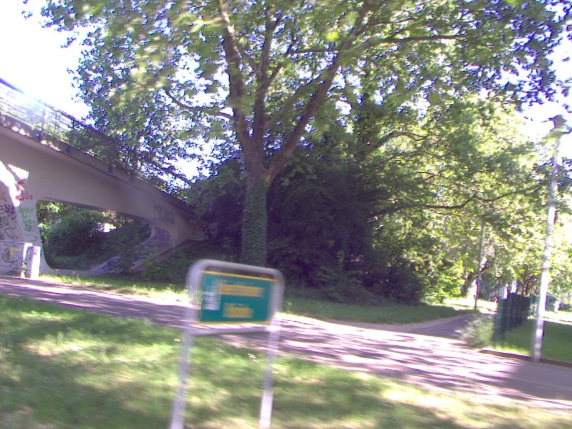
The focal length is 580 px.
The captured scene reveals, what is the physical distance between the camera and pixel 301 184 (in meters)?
26.4

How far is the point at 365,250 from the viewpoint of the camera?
2657 cm

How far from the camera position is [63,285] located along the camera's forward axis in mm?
17212

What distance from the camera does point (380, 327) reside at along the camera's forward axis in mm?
14679

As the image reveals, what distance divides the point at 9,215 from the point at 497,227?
782 inches

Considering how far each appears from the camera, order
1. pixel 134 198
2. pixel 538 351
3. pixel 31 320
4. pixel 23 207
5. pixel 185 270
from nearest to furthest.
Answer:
pixel 31 320, pixel 538 351, pixel 23 207, pixel 185 270, pixel 134 198

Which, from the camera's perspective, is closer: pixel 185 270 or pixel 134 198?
pixel 185 270

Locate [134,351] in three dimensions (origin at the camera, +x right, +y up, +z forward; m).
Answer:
(-1.93, -1.67, 7.22)

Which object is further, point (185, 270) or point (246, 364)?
point (185, 270)

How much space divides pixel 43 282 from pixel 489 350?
1291 cm

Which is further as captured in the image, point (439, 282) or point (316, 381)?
point (439, 282)

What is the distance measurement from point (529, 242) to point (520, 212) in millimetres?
5926

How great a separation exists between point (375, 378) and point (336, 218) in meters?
18.0

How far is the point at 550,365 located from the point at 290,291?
1108cm

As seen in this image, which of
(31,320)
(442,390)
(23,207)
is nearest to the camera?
(442,390)

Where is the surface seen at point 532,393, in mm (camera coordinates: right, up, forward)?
(3404, -2376, 7811)

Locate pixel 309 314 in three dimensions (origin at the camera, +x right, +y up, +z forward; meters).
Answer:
(0.64, -2.68, 15.90)

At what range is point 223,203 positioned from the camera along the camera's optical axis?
2796 cm

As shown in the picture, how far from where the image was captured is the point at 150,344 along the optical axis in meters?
7.78

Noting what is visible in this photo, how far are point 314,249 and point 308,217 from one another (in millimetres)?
1564

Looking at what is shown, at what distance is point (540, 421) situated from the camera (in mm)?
5950

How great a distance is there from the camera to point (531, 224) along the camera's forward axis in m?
26.2

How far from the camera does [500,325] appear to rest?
42.2 feet
